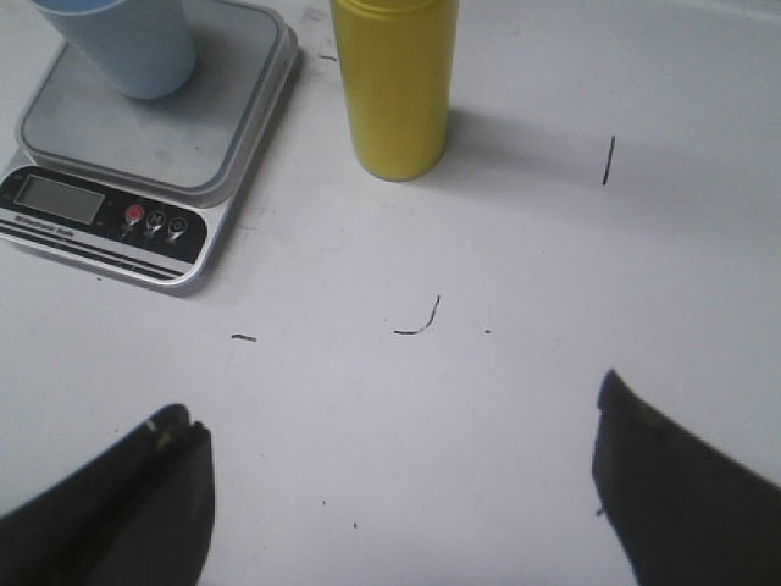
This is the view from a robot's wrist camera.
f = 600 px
alignment offset from the tool axis to the bottle = Left by 0 cm / up by 7 cm.
